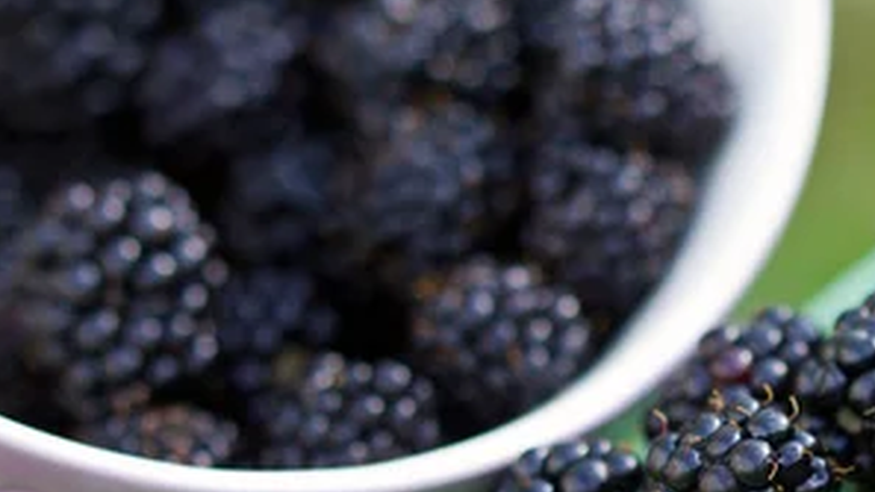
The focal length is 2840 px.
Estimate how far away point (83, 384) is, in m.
0.278
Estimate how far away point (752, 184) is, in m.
0.290
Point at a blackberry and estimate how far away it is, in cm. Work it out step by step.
Pixel: (116, 293)
Edge pixels: (83, 419), (145, 175)
Size in pixels = sqrt((145 - 83)^2 + (419 - 175)^2) = 252 px
Actual size: about 2.5 cm
Distance from the camera = focal length * actual size / size in pixels = 2840 * 2.5 / 252 = 28.2 cm
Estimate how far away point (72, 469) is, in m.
0.239
